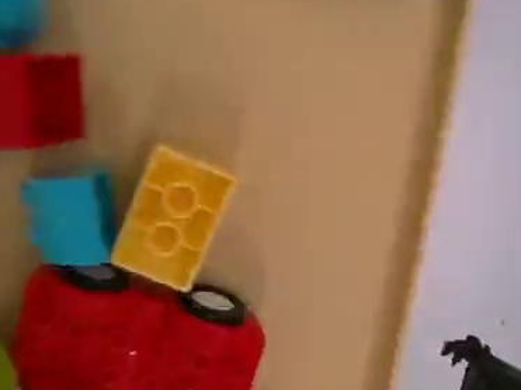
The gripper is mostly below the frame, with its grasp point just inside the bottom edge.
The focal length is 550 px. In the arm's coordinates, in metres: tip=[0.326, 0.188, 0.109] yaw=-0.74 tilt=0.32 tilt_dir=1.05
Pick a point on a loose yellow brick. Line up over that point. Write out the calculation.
Loose yellow brick: pixel (174, 219)
Spot straight below the gripper: (213, 238)
Gap right in the image ≈ -0.015 m
Gap up in the image ≈ 0.007 m
Image right, in the arm's axes = (cos(yaw), sin(yaw)) = (cos(-0.74), sin(-0.74)) = (0.738, -0.674)
Image up, in the arm's axes = (-sin(yaw), cos(yaw)) = (0.674, 0.738)
Move = gap right * image right + gap up * image up = -0.015 * (0.738, -0.674) + 0.007 * (0.674, 0.738) = (-0.006, 0.015) m
Target = tip + move = (0.326, 0.188) + (-0.006, 0.015) = (0.320, 0.203) m
Length of the move = sqrt((-0.006)^2 + 0.015^2) = 0.016 m
Lined up already (within 0.02 m)? 0.016 < 0.02, so yes
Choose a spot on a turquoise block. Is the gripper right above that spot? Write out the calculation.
Turquoise block: pixel (70, 219)
Spot straight below the gripper: (213, 238)
Gap right in the image ≈ -0.052 m
Gap up in the image ≈ 0.008 m
Image right, in the arm's axes = (cos(yaw), sin(yaw)) = (cos(-0.74), sin(-0.74)) = (0.738, -0.674)
Image up, in the arm's axes = (-sin(yaw), cos(yaw)) = (0.674, 0.738)
Move = gap right * image right + gap up * image up = -0.052 * (0.738, -0.674) + 0.008 * (0.674, 0.738) = (-0.033, 0.041) m
Target = tip + move = (0.326, 0.188) + (-0.033, 0.041) = (0.293, 0.229) m
Length of the move = sqrt((-0.033)^2 + 0.041^2) = 0.053 m
Lined up (within 0.02 m)? 0.053 >= 0.02, so no
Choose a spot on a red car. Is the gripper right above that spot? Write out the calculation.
Red car: pixel (139, 359)
Spot straight below the gripper: (213, 238)
Gap right in the image ≈ -0.029 m
Gap up in the image ≈ -0.048 m
Image right, in the arm's axes = (cos(yaw), sin(yaw)) = (cos(-0.74), sin(-0.74)) = (0.738, -0.674)
Image up, in the arm's axes = (-sin(yaw), cos(yaw)) = (0.674, 0.738)
Move = gap right * image right + gap up * image up = -0.029 * (0.738, -0.674) + (-0.048) * (0.674, 0.738) = (-0.054, -0.016) m
Target = tip + move = (0.326, 0.188) + (-0.054, -0.016) = (0.272, 0.172) m
Length of the move = sqrt((-0.054)^2 + (-0.016)^2) = 0.056 m
Lined up (within 0.02 m)? 0.056 >= 0.02, so no
